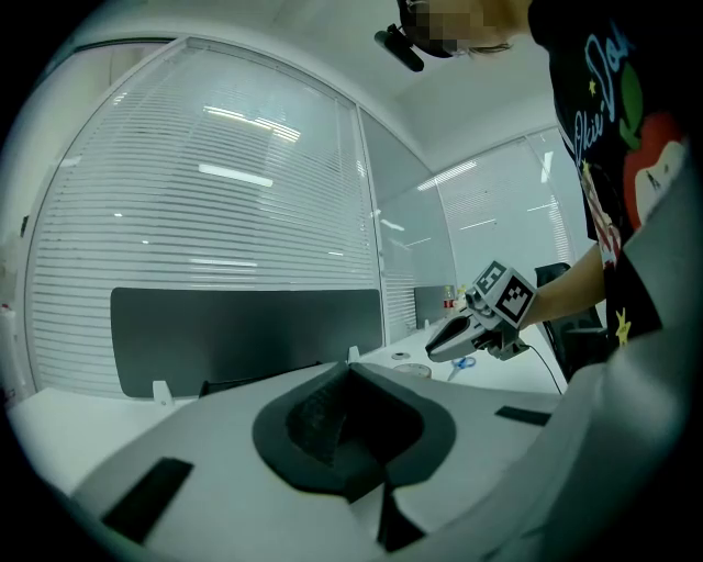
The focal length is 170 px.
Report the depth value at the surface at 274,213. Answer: 46.9 cm
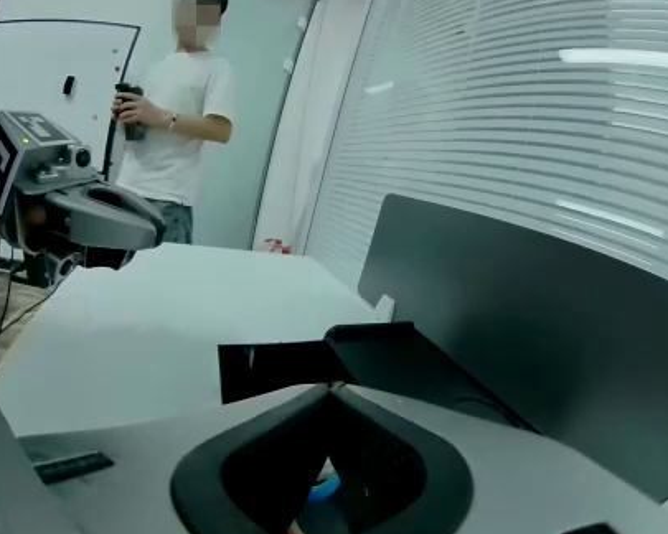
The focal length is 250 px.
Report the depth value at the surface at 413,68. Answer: 49.4 cm
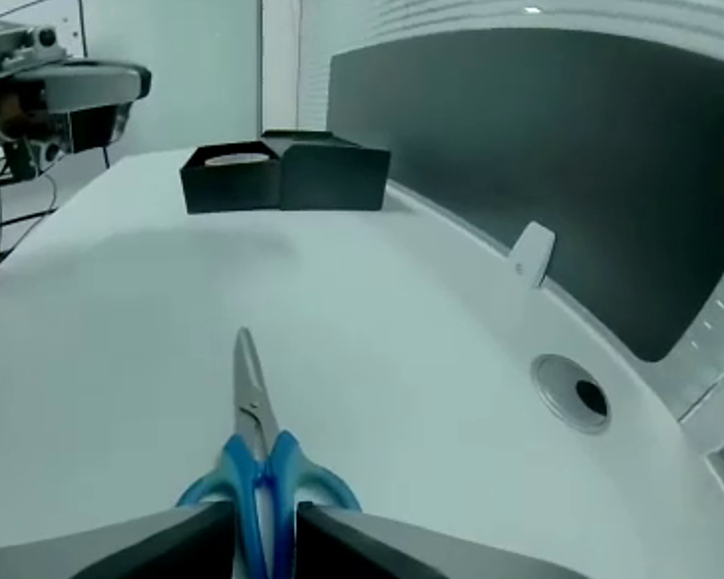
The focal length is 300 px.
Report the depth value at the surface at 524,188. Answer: 32.9 cm
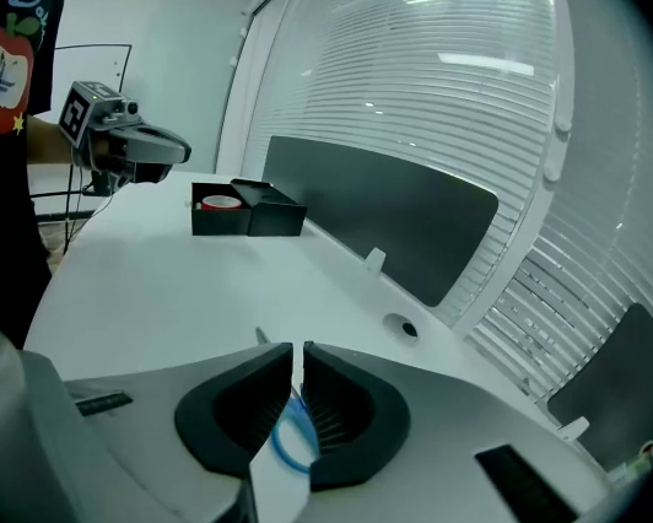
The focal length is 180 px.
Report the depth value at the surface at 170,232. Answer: 28.4 cm
